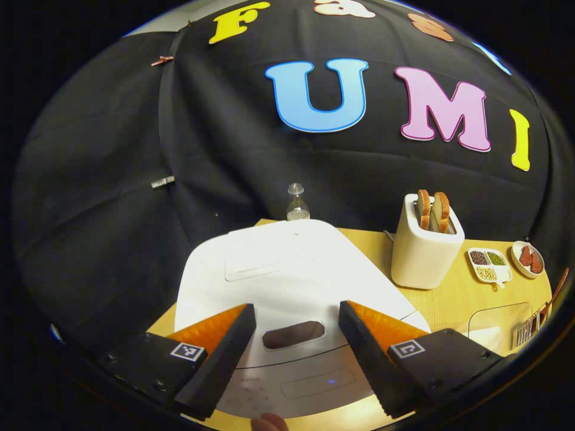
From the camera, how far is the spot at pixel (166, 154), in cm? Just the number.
69.6
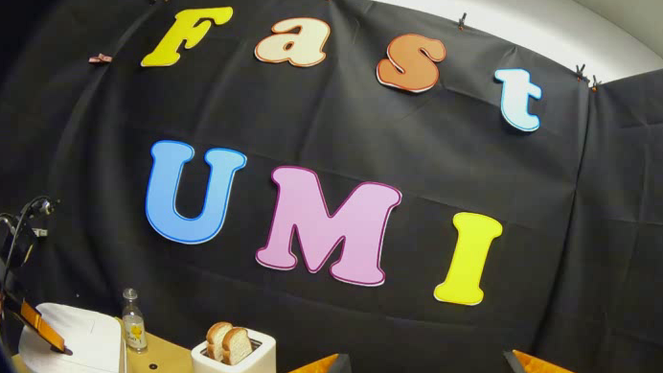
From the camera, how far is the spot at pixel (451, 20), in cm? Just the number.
93.3
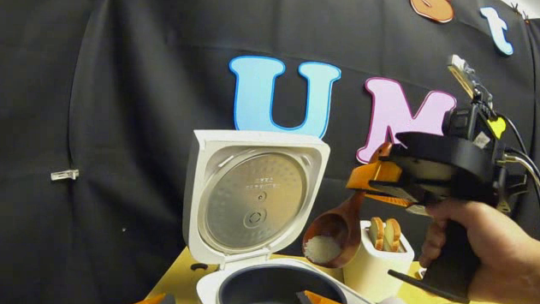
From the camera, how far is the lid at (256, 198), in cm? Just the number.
44.2
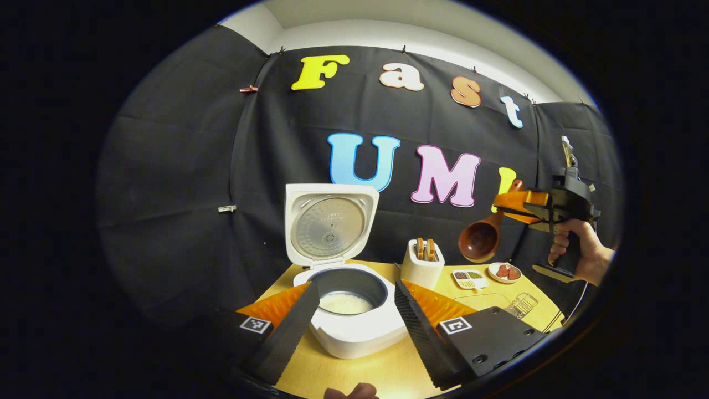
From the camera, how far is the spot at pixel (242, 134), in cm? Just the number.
74.9
